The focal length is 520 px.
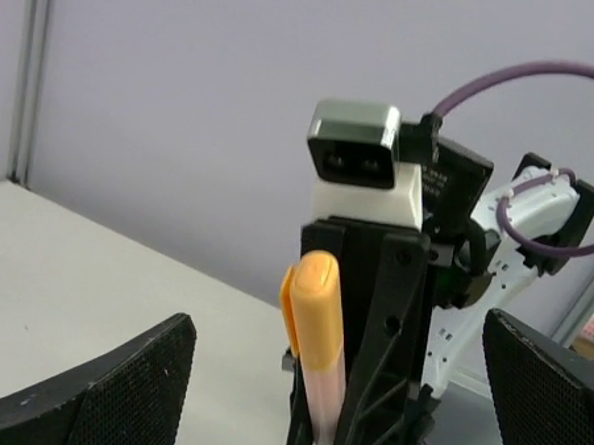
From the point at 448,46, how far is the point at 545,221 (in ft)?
1.21

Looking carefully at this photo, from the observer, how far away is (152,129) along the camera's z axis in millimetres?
938

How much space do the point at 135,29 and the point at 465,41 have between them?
528 millimetres

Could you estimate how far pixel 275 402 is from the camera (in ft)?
2.31

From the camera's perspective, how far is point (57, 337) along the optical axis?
0.68 metres

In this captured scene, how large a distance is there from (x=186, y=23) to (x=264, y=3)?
0.13 m

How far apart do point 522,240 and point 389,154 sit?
0.27 m

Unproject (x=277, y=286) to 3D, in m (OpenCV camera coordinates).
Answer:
(-0.036, 0.121, 0.974)

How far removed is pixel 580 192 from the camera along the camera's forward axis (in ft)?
1.69

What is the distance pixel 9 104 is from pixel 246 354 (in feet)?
2.00

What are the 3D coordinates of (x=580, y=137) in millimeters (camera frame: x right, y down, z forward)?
(424, -128, 747)

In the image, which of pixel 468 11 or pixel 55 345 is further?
pixel 468 11

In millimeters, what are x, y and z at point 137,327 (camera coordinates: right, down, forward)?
(-225, 150, 746)

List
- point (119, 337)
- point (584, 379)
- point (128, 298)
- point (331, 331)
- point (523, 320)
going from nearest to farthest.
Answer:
point (584, 379)
point (331, 331)
point (119, 337)
point (128, 298)
point (523, 320)

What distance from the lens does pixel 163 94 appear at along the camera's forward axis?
91.0 cm

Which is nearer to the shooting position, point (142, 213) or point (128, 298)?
point (128, 298)

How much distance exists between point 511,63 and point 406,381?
0.63 m

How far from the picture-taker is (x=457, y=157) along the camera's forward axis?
309 mm

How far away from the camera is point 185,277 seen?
898 mm

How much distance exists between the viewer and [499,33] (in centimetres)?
73.5

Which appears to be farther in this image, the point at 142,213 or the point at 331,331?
the point at 142,213

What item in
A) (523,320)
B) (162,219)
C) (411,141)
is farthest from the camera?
(162,219)

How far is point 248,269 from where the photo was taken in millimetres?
978
